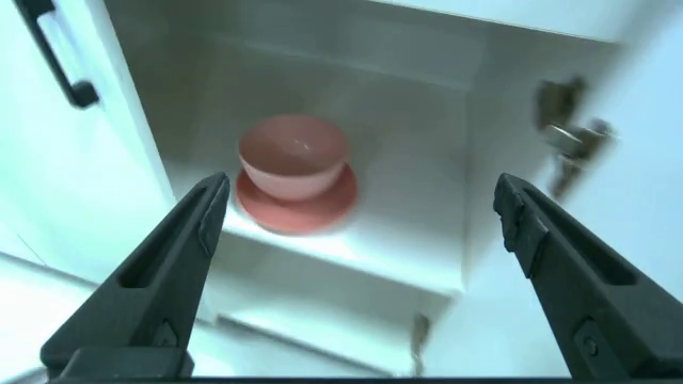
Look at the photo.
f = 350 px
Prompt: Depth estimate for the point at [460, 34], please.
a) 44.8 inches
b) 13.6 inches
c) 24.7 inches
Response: c

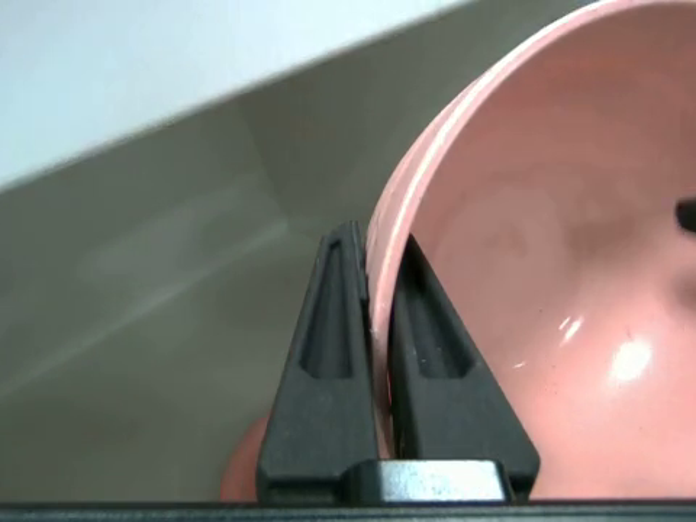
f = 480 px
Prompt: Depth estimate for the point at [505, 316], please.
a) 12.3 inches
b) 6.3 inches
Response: b

